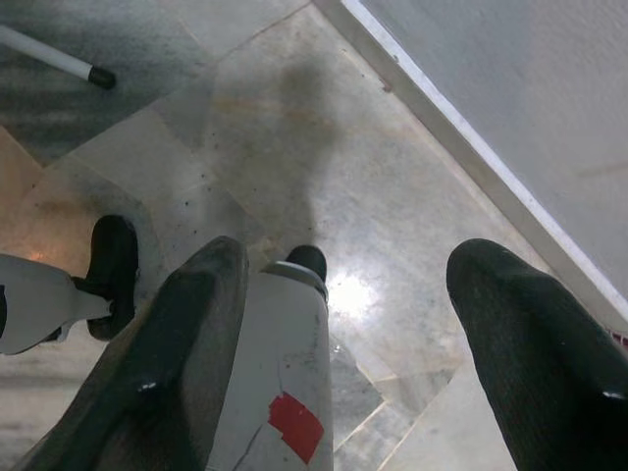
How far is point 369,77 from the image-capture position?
613 millimetres

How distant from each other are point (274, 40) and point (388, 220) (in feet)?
1.089

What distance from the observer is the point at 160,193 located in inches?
24.80

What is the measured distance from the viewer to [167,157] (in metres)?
0.627

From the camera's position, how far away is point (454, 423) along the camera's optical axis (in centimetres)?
63.8

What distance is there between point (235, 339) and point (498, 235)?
61.5 cm

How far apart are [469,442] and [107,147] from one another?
0.749 m

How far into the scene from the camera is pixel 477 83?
431 millimetres

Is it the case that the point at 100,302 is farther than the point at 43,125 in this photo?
No

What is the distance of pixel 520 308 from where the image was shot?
0.068m

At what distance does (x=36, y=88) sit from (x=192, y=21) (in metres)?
0.270

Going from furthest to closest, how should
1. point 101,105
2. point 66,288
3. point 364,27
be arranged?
1. point 101,105
2. point 364,27
3. point 66,288

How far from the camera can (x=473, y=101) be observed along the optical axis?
46.7cm

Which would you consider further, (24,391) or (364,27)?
(24,391)

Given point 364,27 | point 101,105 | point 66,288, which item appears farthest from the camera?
point 101,105

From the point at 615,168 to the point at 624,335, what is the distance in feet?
1.188

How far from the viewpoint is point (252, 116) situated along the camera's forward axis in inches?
24.47

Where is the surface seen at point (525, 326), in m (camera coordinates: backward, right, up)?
(-0.066, 0.035, -0.016)

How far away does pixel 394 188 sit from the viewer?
0.620 metres

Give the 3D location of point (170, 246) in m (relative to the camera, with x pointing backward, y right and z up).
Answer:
(-0.634, -0.230, -0.022)

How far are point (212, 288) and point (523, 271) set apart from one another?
59 mm

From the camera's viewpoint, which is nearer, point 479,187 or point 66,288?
point 66,288

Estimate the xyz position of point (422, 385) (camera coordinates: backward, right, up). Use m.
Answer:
(-0.636, 0.174, -0.244)
